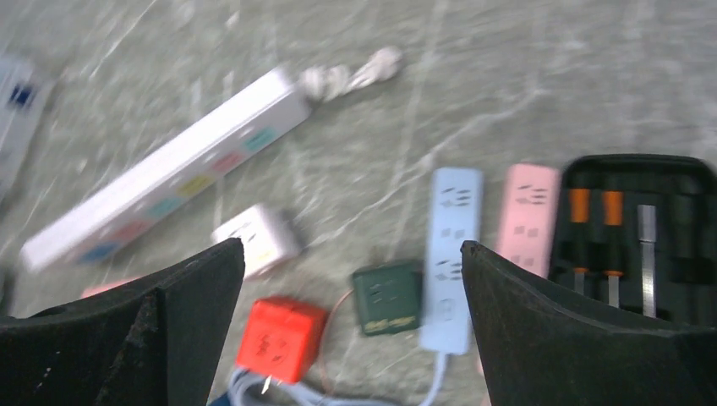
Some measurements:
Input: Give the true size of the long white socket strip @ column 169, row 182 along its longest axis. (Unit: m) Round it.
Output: 0.30 meters
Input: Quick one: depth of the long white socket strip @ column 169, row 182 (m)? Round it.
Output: 0.35 meters
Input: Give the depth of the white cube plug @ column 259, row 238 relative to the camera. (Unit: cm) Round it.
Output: 34 centimeters
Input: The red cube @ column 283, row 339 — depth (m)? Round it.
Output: 0.32 meters
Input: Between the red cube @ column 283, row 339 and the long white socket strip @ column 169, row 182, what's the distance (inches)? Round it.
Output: 7 inches
